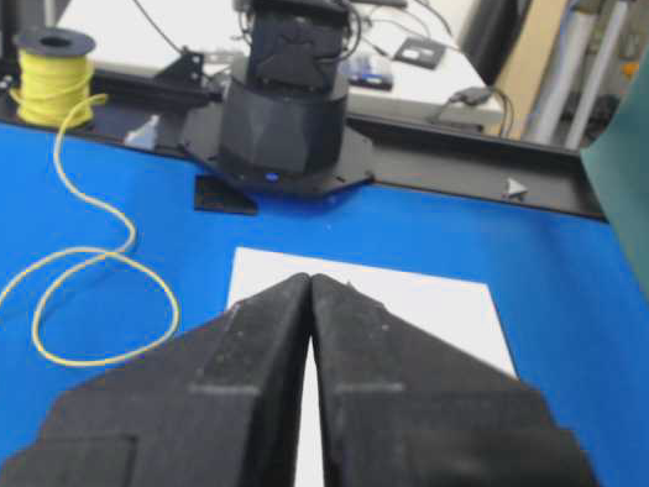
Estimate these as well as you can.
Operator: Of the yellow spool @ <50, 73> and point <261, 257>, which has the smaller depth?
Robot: point <261, 257>
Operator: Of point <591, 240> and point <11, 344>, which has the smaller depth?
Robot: point <11, 344>
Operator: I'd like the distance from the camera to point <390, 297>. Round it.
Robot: 0.65 meters
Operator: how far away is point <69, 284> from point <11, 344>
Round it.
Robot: 0.08 meters
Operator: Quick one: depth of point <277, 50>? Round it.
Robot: 0.67 meters
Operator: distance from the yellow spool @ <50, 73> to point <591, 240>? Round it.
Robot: 0.56 meters
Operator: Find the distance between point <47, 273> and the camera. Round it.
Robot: 0.59 meters
